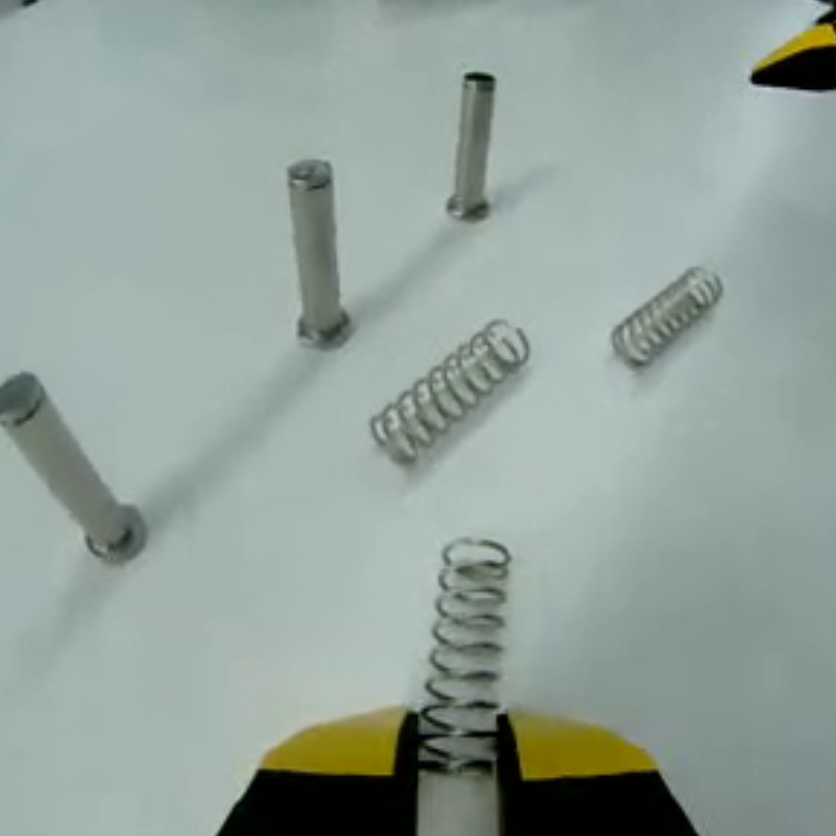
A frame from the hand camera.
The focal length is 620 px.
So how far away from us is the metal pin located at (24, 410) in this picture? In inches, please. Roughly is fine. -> 4 in
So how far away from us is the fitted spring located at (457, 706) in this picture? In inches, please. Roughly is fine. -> 5 in
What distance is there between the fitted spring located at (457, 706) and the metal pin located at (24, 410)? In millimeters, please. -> 109 mm
